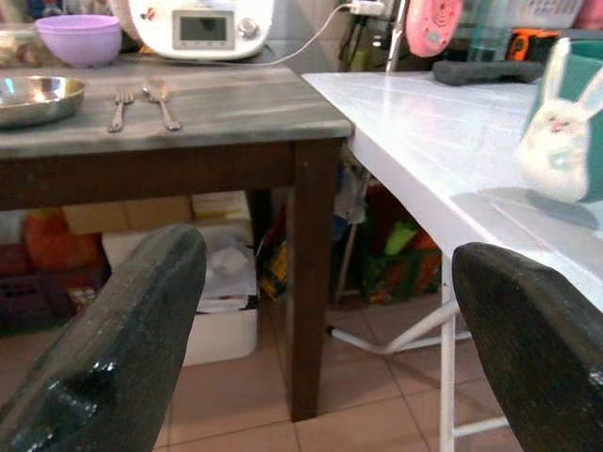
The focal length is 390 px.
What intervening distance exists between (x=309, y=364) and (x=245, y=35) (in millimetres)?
686

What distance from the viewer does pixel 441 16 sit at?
2.324 ft

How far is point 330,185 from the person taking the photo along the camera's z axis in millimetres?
540

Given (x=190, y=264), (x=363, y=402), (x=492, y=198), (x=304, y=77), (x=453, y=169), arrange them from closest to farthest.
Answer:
(x=190, y=264)
(x=492, y=198)
(x=453, y=169)
(x=304, y=77)
(x=363, y=402)

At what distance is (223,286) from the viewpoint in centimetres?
90.2

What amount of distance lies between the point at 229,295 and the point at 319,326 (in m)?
0.264

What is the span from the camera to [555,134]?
24.4cm

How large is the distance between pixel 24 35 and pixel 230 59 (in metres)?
0.376

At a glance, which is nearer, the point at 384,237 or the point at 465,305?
the point at 465,305

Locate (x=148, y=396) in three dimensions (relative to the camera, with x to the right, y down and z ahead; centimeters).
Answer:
(-2.8, 3.0, 6.7)

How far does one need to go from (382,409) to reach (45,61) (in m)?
1.067

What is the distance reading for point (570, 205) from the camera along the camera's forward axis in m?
0.320

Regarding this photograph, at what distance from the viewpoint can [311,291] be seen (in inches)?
26.16

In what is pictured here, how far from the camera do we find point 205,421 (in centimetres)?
90.0

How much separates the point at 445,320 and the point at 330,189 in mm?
296

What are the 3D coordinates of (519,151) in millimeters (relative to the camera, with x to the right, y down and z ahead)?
(154, -53, 272)

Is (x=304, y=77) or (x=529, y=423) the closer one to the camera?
(x=529, y=423)

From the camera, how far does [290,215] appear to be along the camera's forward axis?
584 mm

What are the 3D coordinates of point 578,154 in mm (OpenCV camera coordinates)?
(171, -44, 236)

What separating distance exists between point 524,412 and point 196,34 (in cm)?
84.2

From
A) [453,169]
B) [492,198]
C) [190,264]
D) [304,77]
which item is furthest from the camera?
[304,77]

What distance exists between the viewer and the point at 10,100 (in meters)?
0.504
